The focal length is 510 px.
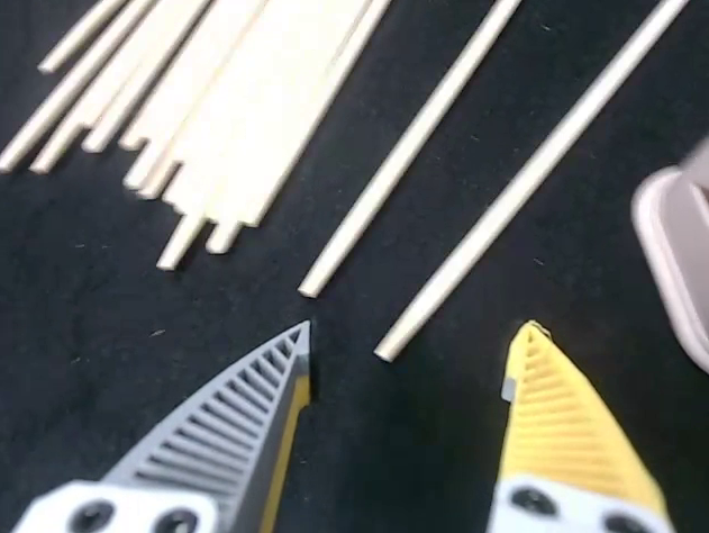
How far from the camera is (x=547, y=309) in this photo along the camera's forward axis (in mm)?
161

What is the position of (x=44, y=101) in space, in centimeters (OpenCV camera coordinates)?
(-12.0, -6.4, 19.5)

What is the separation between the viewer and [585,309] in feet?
0.528

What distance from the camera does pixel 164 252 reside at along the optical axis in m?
0.173

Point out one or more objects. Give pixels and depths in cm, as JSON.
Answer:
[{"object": "chopstick", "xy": [523, 184], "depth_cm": 17.5}]

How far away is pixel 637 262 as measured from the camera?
165 millimetres

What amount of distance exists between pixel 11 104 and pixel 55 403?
119mm

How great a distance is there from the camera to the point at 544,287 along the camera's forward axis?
0.164 m

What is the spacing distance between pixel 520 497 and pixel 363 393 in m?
0.078

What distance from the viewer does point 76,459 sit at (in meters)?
0.153

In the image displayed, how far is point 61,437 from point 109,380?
0.070ft

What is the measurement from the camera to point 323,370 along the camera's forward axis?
6.23 inches

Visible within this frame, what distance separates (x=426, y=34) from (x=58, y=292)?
0.163 metres

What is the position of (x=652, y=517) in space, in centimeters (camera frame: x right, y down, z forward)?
(4.3, 3.7, 7.6)

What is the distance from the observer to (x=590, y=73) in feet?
0.618
